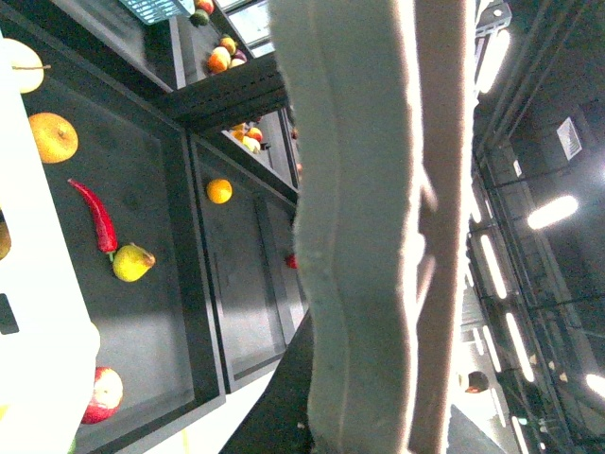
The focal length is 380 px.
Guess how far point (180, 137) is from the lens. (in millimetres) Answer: 1029 millimetres
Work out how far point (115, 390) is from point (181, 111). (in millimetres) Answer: 709 millimetres
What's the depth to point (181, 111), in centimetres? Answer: 100.7 centimetres
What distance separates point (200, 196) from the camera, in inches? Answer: 41.2 inches
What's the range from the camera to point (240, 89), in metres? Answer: 0.993 metres
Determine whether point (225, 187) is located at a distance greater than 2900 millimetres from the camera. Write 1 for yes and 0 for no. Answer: 0
